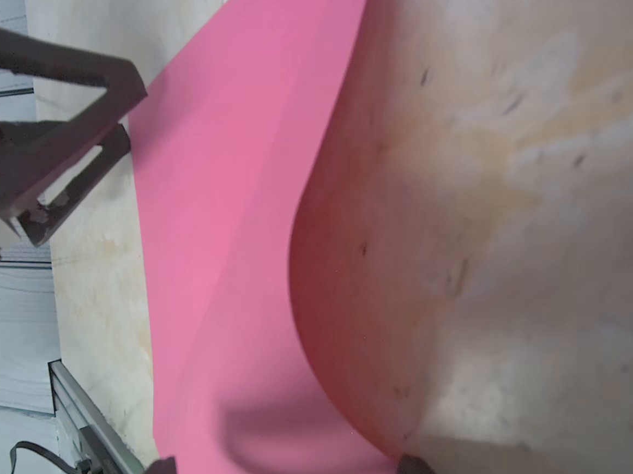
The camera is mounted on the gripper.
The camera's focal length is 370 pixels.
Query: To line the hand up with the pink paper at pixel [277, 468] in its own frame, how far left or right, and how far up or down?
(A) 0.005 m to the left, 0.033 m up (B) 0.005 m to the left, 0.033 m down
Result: (B)
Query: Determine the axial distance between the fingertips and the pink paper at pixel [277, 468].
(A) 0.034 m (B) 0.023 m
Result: (B)
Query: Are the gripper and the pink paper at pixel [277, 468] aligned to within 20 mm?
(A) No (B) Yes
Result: (A)
